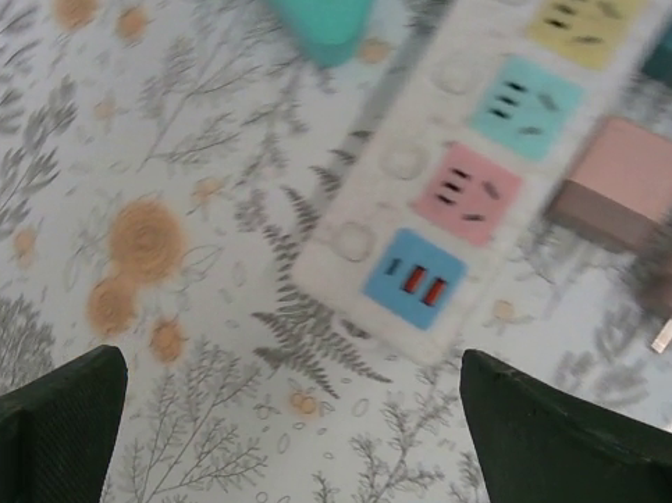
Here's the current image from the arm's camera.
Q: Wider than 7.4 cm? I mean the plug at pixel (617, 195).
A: No.
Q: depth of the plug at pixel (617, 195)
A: The depth is 22.0 cm.
